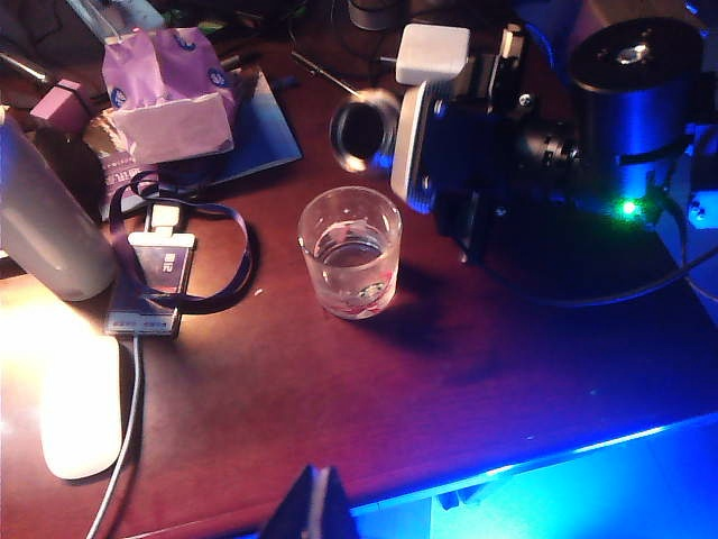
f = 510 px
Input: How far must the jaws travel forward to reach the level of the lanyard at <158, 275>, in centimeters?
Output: Around 33.8 centimeters forward.
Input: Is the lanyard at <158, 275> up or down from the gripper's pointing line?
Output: In the gripper's frame, the vertical direction toward the lanyard at <158, 275> is down.
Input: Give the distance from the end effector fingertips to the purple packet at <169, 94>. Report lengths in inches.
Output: 17.6 inches in a straight line.
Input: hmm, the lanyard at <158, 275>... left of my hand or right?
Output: Left, that's it.
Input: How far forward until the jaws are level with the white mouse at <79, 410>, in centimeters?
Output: Approx. 23.0 centimeters.
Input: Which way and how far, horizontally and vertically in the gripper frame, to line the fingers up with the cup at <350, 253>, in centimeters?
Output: To center the cup at <350, 253> on the tool axis, the gripper moves 1.0 centimeters left and 12.3 centimeters down.
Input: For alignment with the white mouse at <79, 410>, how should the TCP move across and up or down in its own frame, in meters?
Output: The gripper should go 0.218 meters left and 0.209 meters down.
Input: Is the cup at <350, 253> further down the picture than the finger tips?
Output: No.
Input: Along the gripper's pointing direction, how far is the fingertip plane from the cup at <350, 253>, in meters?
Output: 0.332 meters ahead.
